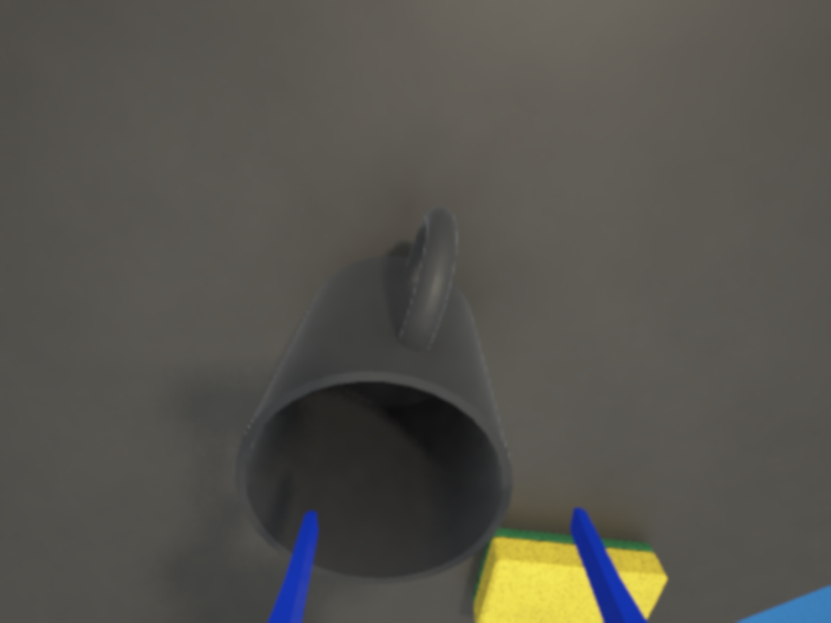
Give me the side offset to the sponge @ x=555, y=578, measured from the fingertips. 7.6cm to the right
Give the along-axis distance from the fingertip plane to the sponge @ x=555, y=578. approximately 10.1cm
Point x=637, y=320: left or right of the hand? right
Question for the scene: gripper goes 31cm ahead in its facing direction — is point x=145, y=417 still beyond it? True or false? false
According to the camera on the gripper, do we move up or down to point at the sponge @ x=555, y=578? down
